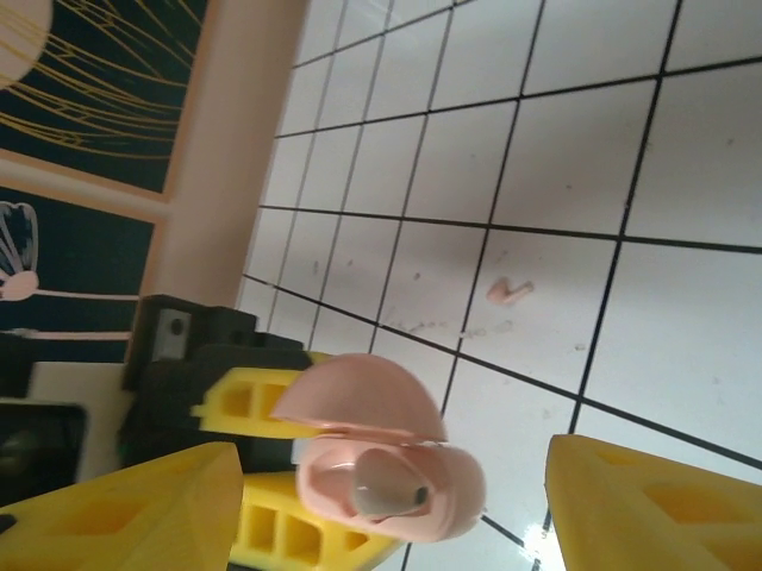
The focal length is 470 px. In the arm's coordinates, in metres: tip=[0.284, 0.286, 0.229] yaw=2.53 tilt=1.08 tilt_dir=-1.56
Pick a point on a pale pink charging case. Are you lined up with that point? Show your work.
Pale pink charging case: at (369, 405)
Spot straight below the gripper: (433, 462)
Error right in the image ≈ -0.006 m
Error up in the image ≈ 0.013 m
Image right, in the arm's axes = (cos(yaw), sin(yaw)) = (cos(2.53), sin(2.53)) = (-0.819, 0.574)
Image up, in the arm's axes = (-sin(yaw), cos(yaw)) = (-0.574, -0.819)
Move = error right × image right + error up × image up = -0.006 × (-0.819, 0.574) + 0.013 × (-0.574, -0.819) = (-0.003, -0.014) m
Target = tip + move = (0.284, 0.286) + (-0.003, -0.014) = (0.281, 0.272) m
Distance to move = √((-0.003)² + (-0.014)²) = 0.014 m
Lined up (within 0.02 m)? 0.014 < 0.02, so yes
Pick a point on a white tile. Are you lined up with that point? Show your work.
White tile: at (575, 145)
Spot straight below the gripper: (433, 462)
Error right in the image ≈ -0.036 m (measured parallel to the ground, though from here the point appears right of the landing spot)
Error up in the image ≈ 0.196 m
Image right, in the arm's axes = (cos(yaw), sin(yaw)) = (cos(2.53), sin(2.53)) = (-0.819, 0.574)
Image up, in the arm's axes = (-sin(yaw), cos(yaw)) = (-0.574, -0.819)
Move = error right × image right + error up × image up = -0.036 × (-0.819, 0.574) + 0.196 × (-0.574, -0.819) = (-0.083, -0.181) m
Target = tip + move = (0.284, 0.286) + (-0.083, -0.181) = (0.201, 0.105) m
Distance to move = √((-0.083)² + (-0.181)²) = 0.199 m
Lined up (within 0.02 m)? 0.199 ≥ 0.02, so no
